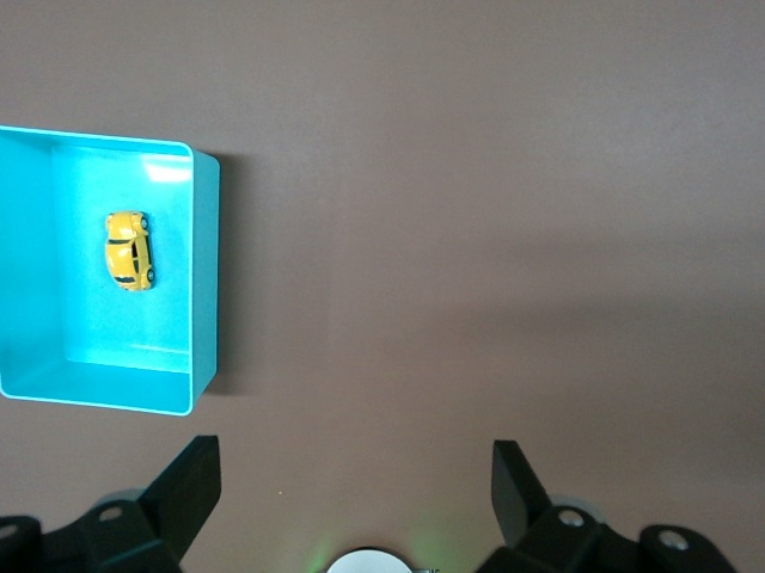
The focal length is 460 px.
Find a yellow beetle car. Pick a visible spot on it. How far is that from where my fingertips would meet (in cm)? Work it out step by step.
Where the fingertips would meet: pixel (357, 466), depth ≈ 16.4 cm
Yellow beetle car: pixel (128, 257), depth ≈ 58.7 cm
Ahead = object depth - fingertip depth = 58.7 - 16.4 = 42.3 cm
Right of the fingertips ≈ -31.8 cm
Down from the fingertips ≈ -10.6 cm
Distance = √(ahead² + right² + down²) = √(42.3² + (-31.8)² + (-10.6)²) = 54.0 cm
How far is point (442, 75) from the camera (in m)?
0.563
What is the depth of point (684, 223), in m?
0.591
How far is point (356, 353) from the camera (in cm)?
64.2
